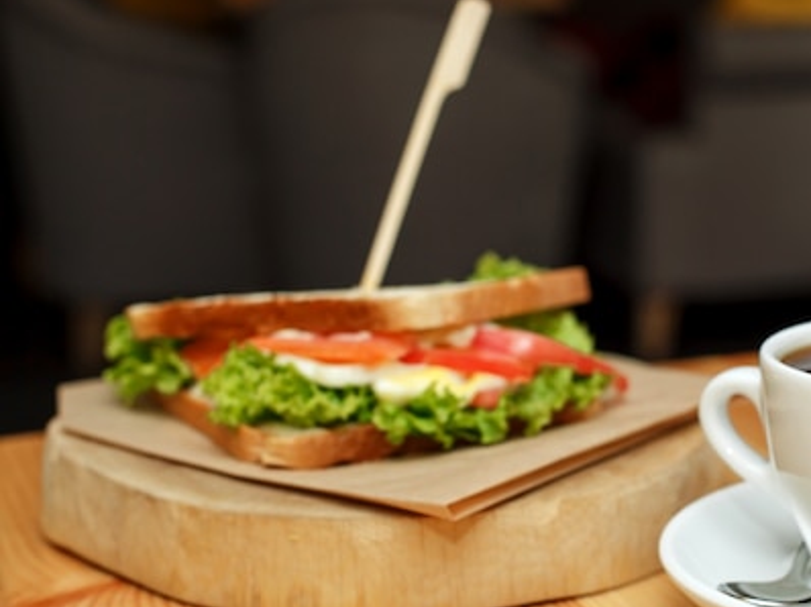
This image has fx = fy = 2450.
Operator: distance from camera to the wooden skewer? Round it. Tell me briefly.
Robot: It's 0.82 m away.
Operator: What would the toasted bread slice at pixel [361, 308] measure tip to tip? Round it. Tell me briefly.
Robot: 0.16 m.
Operator: What's the depth to the brown parchment paper? Round it. Tell me briefly.
Robot: The brown parchment paper sits about 0.78 m away.
Operator: Give the true size of the sandwich along its longest axis. Round it. Tell me briefly.
Robot: Estimated 0.17 m.
